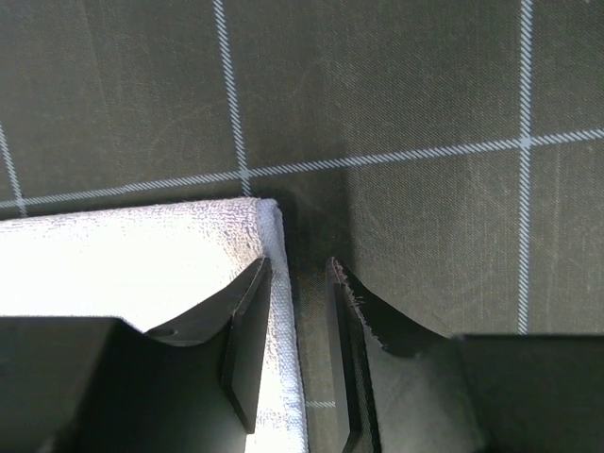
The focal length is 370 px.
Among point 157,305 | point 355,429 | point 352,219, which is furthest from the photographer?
point 157,305

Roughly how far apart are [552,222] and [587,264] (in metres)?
0.021

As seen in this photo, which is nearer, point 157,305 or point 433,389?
point 433,389

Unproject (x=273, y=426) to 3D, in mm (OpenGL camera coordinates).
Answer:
(-14, -92, -170)

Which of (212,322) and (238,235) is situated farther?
(238,235)

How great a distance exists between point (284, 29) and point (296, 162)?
48mm

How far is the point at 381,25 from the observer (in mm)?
128

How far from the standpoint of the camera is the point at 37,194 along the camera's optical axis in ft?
0.545

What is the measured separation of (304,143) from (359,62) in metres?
0.035

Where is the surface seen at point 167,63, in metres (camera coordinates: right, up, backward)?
(-0.053, 0.063, -0.143)

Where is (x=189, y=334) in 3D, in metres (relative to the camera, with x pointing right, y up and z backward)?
(-0.022, -0.021, -0.072)

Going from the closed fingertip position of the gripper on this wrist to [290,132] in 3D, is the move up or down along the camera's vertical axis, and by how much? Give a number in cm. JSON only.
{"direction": "up", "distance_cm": 5.4}

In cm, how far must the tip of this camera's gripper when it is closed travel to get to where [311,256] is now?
0.9

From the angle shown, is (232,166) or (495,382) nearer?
(495,382)

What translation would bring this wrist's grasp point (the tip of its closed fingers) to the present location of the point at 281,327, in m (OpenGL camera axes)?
(-0.006, -0.025, -0.007)

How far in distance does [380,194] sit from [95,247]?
127 mm

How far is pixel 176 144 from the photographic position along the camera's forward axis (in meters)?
0.150

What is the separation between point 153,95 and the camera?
0.147 meters

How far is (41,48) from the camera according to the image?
15.0 cm

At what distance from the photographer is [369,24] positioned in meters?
0.129

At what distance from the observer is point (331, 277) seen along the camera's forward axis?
130 millimetres

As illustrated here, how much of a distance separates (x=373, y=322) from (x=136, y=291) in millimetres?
123

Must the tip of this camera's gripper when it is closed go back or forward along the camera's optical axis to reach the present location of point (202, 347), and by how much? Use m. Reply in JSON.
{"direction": "back", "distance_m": 0.093}

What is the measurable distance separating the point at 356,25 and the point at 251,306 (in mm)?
103

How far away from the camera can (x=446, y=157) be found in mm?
135

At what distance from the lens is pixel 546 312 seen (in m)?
0.143

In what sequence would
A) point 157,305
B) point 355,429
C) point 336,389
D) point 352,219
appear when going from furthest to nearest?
point 157,305 → point 352,219 → point 336,389 → point 355,429
